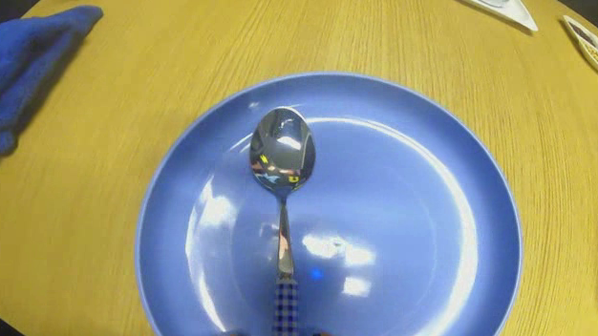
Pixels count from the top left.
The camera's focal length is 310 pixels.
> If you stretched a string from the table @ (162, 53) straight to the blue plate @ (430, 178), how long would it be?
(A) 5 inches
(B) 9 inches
(B) 9 inches
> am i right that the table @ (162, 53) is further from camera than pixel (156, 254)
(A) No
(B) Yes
(B) Yes
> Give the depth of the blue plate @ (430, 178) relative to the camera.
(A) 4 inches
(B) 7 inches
(B) 7 inches
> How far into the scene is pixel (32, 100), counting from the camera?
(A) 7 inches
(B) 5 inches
(A) 7 inches
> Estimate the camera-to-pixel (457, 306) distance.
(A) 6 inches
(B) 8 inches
(A) 6 inches
